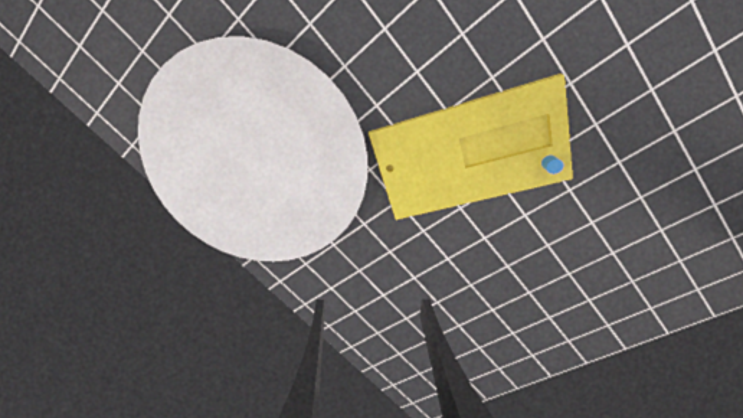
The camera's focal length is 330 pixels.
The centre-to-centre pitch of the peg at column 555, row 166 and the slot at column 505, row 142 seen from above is 2.1 inches.
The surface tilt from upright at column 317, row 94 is 66°.
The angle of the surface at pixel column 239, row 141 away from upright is 90°.
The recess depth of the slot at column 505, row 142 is 0.3 inches.
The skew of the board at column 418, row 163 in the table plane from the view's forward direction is 69°.
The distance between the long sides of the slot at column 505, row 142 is 1.4 inches.
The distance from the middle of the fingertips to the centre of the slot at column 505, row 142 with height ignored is 5.1 inches.
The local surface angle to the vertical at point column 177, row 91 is 66°.
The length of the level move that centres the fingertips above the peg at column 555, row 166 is 7.0 inches.
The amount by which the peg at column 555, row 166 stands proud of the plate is 0.5 inches.
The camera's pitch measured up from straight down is 28°.
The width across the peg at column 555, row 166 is 0.6 inches.
